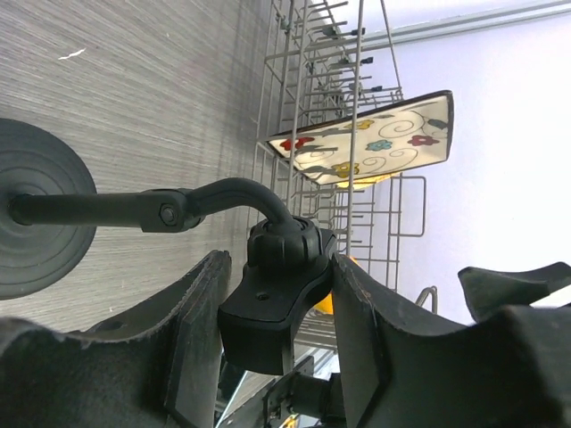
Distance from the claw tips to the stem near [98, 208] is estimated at 9 centimetres.
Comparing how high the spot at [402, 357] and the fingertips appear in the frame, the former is lower.
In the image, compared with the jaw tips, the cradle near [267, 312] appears lower.
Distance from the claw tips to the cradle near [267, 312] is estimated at 4 centimetres.
